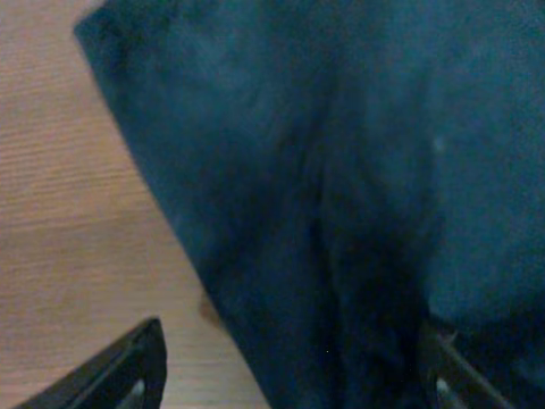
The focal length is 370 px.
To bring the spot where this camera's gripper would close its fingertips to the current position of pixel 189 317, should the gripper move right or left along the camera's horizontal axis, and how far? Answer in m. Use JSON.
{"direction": "left", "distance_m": 0.030}

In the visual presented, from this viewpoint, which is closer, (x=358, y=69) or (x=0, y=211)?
(x=358, y=69)

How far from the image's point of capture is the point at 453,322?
0.094 m

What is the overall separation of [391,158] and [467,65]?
0.036 meters

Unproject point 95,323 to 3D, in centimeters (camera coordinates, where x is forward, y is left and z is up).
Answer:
(12.0, 5.6, -3.8)

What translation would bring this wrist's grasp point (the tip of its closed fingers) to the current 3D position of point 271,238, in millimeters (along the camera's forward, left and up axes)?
(14, 5, 24)

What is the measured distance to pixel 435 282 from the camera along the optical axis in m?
0.097

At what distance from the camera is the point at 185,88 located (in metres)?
0.122

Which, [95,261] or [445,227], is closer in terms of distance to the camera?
[445,227]

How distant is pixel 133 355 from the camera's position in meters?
0.078

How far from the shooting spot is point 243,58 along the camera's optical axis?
0.118 m

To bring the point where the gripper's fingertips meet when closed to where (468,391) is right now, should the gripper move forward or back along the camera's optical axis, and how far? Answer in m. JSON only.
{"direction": "back", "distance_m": 0.028}

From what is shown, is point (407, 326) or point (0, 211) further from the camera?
point (0, 211)

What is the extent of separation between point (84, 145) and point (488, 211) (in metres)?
0.130

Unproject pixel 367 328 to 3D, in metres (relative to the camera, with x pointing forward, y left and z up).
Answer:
(0.100, -0.026, -0.034)

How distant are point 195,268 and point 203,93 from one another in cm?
5.5

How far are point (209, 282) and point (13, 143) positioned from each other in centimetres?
9.0

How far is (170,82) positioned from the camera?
123 mm

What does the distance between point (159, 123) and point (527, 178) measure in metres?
0.112

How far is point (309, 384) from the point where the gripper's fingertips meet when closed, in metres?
0.018

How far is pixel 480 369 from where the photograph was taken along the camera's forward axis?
64 millimetres

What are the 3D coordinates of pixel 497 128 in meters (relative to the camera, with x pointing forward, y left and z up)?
(0.101, -0.064, 0.021)

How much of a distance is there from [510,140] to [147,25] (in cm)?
12.1

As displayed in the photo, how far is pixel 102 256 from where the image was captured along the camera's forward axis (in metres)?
0.123

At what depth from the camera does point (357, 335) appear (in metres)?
0.100
